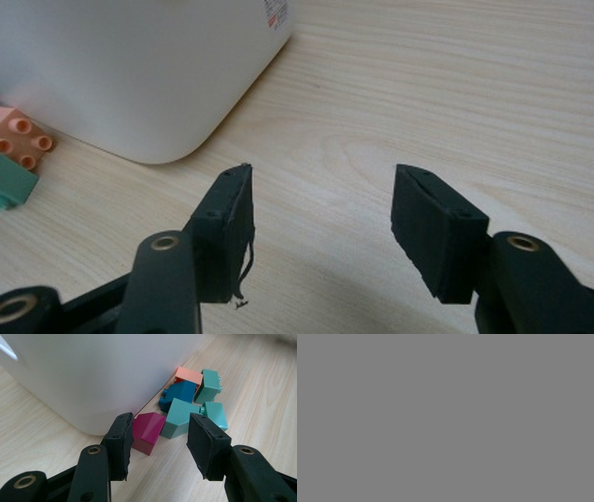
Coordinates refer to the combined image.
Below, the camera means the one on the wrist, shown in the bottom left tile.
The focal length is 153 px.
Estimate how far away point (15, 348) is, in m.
0.08
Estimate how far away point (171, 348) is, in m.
0.15
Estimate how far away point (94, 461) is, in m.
0.06
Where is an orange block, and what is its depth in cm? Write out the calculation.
Location: (189, 376)
Edge pixels: (175, 373), (201, 380)
Size in the image = sqrt((201 - 175)^2 + (380 - 373)^2) = 27 px
Actual size: about 3.2 cm
Distance = focal length * actual size / size in the image = 153 * 3.2 / 27 = 18.1 cm
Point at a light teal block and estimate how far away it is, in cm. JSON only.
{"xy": [178, 423], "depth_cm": 14.4}
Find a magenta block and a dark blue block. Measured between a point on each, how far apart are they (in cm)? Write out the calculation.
Magenta block: pixel (148, 431), depth: about 13.7 cm
Dark blue block: pixel (180, 394), depth: about 16.7 cm
Offset across the image: about 5.2 cm
Depth offset = 16.7 - 13.7 = 3.0 cm
Distance = sqrt(offset across the image^2 + depth offset^2) = sqrt(5.2^2 + 3.0^2) = 6.0 cm
